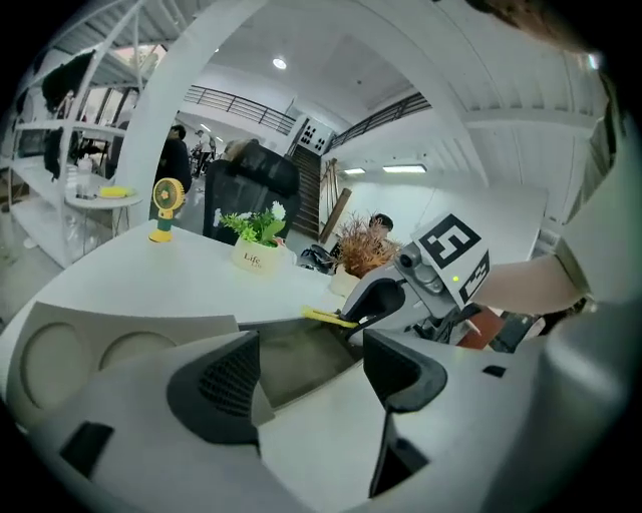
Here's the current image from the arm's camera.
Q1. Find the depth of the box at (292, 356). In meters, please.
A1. ~0.203 meters

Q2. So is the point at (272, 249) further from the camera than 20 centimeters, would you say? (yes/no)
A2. yes

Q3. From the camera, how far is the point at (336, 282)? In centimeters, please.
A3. ~46.4 centimeters

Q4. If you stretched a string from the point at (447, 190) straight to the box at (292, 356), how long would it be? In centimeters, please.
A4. ~341.3 centimeters

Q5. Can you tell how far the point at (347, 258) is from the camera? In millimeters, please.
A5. ~440 millimeters

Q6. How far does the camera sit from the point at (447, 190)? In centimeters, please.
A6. ~217.0 centimeters

